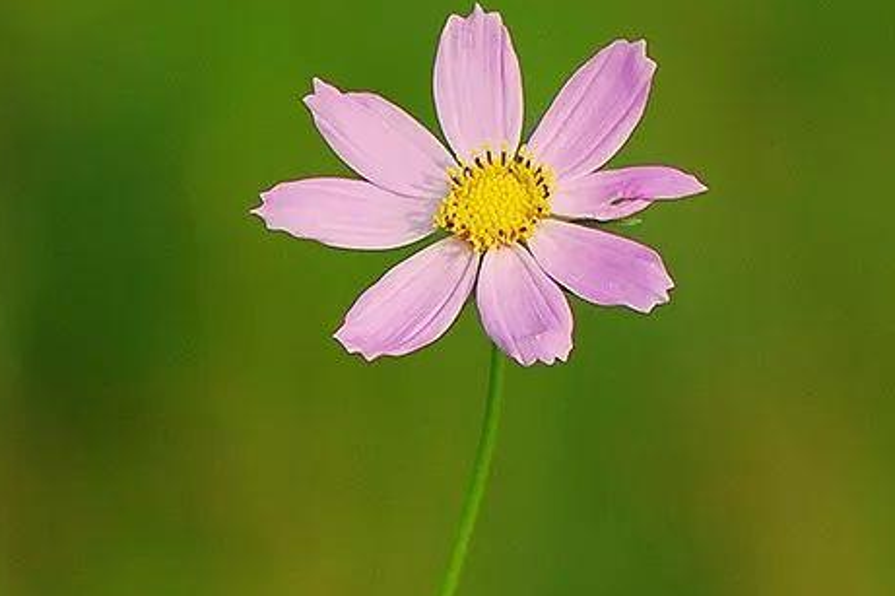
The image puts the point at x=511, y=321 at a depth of 42 cm.
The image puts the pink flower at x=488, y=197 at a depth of 44 cm.
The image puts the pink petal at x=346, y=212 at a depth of 44 cm.
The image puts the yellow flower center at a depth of 44 cm.
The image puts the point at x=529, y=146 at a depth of 44 cm.
